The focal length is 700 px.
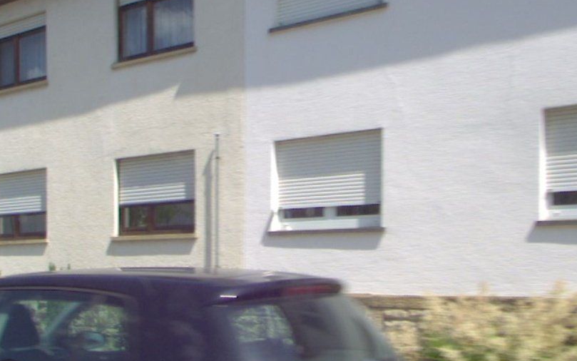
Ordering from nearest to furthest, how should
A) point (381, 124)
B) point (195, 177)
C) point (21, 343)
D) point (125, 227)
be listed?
point (21, 343) < point (381, 124) < point (195, 177) < point (125, 227)

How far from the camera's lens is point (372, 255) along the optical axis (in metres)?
9.68

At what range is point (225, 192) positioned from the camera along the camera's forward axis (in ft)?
36.3

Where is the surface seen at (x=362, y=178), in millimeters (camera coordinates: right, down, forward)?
(1033, -20, 10006)

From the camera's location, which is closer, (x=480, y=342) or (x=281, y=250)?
(x=480, y=342)

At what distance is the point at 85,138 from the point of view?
12788 millimetres

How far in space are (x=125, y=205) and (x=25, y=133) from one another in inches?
118

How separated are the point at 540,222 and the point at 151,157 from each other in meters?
6.43

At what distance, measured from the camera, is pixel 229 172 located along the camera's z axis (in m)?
11.1

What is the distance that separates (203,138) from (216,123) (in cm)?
34

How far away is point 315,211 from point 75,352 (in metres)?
8.26

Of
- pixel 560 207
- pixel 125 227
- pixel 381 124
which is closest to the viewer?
pixel 560 207

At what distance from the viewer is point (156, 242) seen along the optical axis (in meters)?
11.7

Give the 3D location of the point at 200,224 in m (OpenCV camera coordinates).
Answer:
(-1.44, 0.68, 11.25)

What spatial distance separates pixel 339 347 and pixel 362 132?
22.4 ft

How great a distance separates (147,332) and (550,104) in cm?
728

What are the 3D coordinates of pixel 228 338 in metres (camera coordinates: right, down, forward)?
(-0.20, 0.51, 2.33)

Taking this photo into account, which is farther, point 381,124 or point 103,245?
point 103,245

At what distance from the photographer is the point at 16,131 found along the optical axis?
13817mm

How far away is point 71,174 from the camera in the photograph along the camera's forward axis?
42.3 ft

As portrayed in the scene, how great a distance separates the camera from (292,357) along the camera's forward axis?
293 centimetres

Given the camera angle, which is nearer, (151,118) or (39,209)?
(151,118)

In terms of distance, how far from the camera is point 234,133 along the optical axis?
1105 cm
